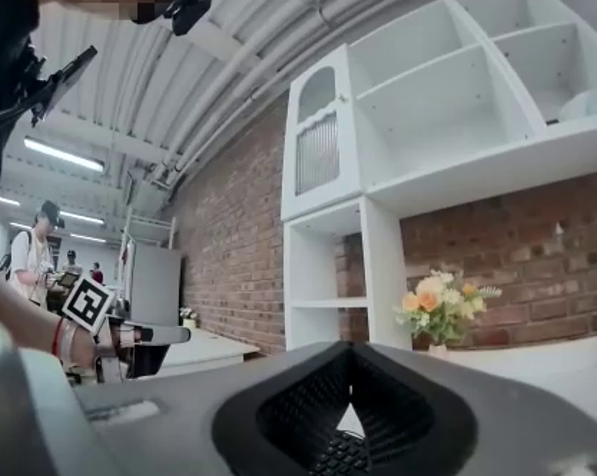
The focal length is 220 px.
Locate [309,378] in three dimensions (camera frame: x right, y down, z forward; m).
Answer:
(0.002, 0.053, 0.075)

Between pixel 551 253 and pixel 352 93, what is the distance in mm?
784

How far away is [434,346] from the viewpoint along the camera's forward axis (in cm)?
43.0

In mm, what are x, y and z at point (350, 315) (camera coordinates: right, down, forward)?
(197, 312, 822)

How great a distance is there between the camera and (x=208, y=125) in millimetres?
1937

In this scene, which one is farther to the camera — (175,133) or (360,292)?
(175,133)

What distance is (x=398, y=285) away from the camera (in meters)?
0.55

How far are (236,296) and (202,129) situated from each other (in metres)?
1.63

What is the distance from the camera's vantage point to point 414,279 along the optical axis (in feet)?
2.17

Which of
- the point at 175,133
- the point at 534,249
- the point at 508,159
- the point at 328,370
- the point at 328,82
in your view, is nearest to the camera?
the point at 328,370

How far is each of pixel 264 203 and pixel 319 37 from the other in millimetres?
1212

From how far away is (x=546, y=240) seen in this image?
368 millimetres

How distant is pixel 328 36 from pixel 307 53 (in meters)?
0.19

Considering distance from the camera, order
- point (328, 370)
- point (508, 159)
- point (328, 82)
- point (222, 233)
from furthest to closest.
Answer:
point (222, 233) → point (328, 82) → point (508, 159) → point (328, 370)

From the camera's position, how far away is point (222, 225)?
184.8 centimetres

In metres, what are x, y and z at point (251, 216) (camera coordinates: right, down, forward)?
(-0.328, -0.146, 1.521)

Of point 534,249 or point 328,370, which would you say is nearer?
point 328,370

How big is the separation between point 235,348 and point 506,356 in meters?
1.27

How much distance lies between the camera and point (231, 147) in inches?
83.34

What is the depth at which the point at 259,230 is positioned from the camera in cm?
141.0

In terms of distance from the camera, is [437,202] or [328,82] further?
[328,82]

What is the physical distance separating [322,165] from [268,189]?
0.88 metres

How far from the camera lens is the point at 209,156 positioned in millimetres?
2548
